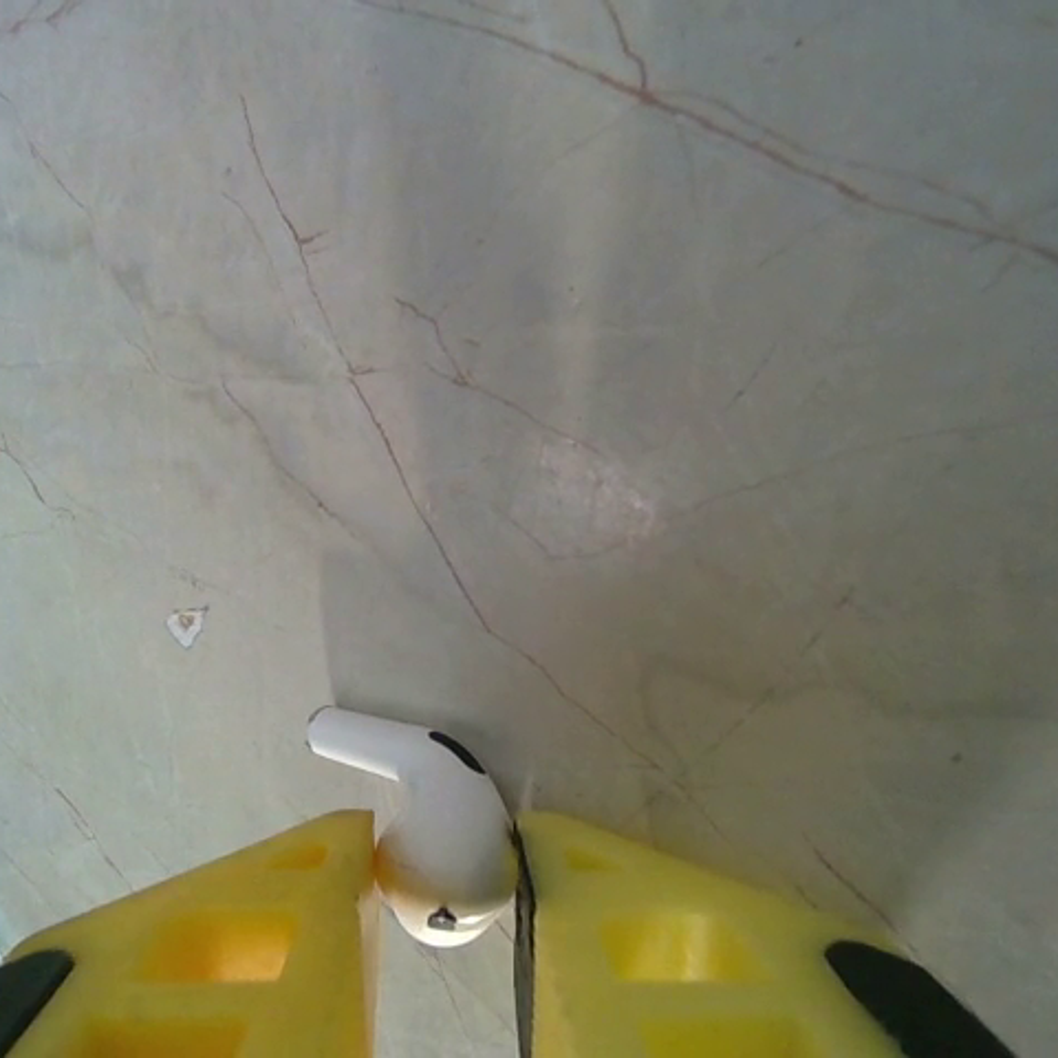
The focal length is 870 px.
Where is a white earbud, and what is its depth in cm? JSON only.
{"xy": [446, 858], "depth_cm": 8.8}
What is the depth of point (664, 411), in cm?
7.2
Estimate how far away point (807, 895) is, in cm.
7.6
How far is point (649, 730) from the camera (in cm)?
8.2
